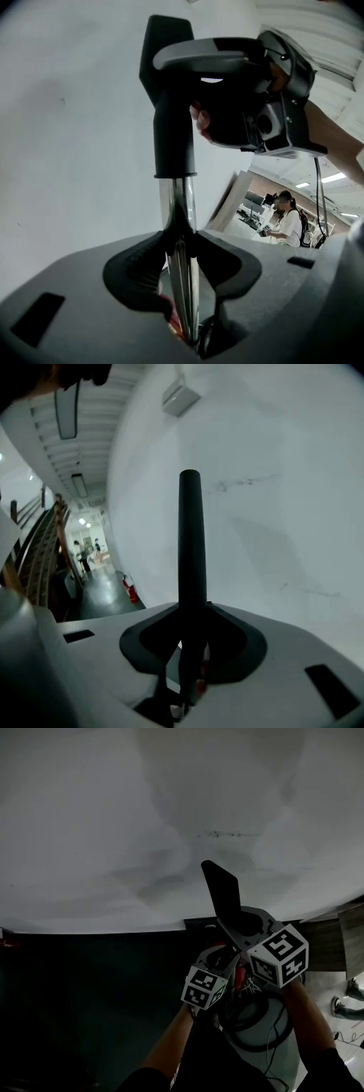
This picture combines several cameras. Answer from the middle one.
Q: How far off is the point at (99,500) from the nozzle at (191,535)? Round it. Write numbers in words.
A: Four hundred sixteen centimetres.
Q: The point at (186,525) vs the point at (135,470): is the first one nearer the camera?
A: Yes.
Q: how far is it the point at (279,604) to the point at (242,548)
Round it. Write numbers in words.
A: Eleven centimetres.
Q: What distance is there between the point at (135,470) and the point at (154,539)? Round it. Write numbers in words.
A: Thirty-five centimetres.
